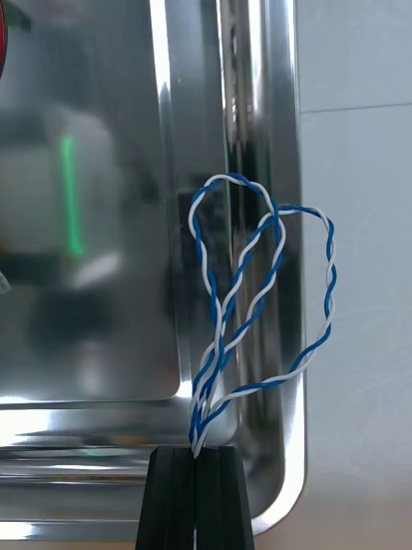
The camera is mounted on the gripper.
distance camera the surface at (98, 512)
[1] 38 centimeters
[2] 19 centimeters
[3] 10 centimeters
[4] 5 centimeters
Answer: [2]
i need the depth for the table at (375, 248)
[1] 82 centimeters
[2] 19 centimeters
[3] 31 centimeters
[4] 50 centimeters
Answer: [2]
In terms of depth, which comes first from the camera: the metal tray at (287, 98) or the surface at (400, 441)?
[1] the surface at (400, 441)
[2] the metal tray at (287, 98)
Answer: [2]
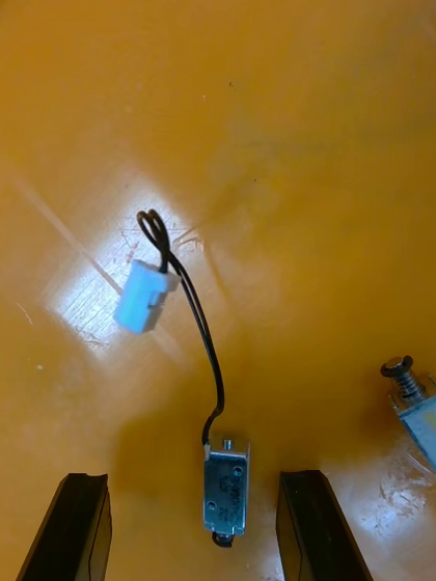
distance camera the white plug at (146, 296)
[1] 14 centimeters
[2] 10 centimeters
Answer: [2]
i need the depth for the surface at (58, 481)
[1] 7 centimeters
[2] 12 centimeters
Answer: [2]
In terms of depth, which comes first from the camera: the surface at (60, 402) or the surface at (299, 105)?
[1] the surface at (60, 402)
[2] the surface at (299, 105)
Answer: [2]
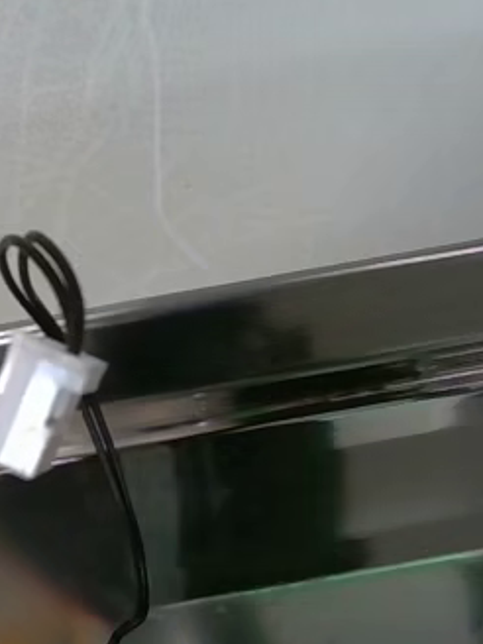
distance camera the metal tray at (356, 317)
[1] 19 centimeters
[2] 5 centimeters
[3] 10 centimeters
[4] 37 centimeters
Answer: [3]
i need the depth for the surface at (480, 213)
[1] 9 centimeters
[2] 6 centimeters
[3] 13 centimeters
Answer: [3]
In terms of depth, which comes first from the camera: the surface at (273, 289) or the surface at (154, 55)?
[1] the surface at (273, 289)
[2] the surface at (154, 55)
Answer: [1]
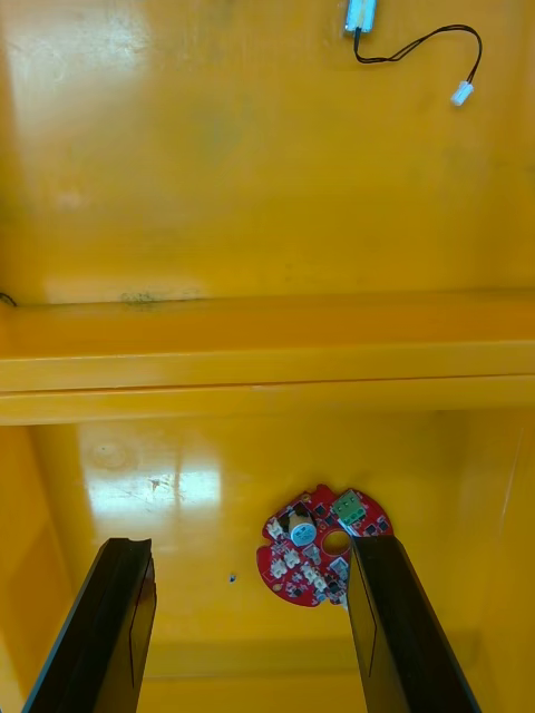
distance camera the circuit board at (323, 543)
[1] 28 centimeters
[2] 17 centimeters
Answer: [1]
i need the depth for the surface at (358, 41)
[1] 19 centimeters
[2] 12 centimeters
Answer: [1]
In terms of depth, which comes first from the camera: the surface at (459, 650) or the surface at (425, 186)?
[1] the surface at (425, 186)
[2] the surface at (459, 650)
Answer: [1]
